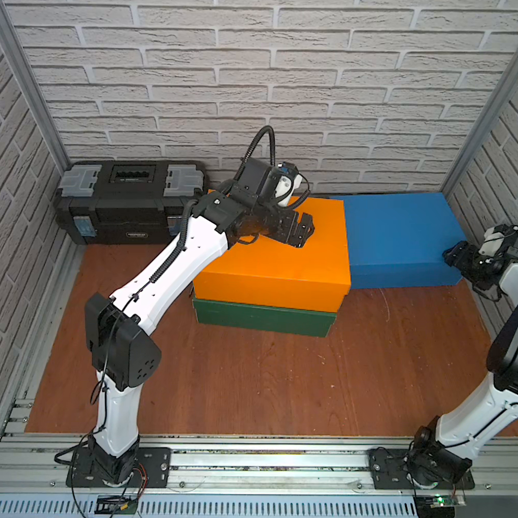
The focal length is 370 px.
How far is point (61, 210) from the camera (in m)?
0.990
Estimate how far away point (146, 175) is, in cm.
105.5
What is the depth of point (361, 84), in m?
0.956
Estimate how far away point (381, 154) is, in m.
1.128
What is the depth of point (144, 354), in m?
0.493
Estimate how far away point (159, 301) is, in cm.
49.8
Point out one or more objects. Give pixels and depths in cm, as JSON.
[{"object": "green shoebox", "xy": [214, 312], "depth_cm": 89.6}, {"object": "black plastic toolbox", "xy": [95, 202], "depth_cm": 99.0}]
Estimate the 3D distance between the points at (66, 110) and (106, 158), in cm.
16.9
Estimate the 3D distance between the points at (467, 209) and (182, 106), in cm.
88.8
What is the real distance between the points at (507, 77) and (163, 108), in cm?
87.1
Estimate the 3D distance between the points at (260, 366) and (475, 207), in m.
0.771
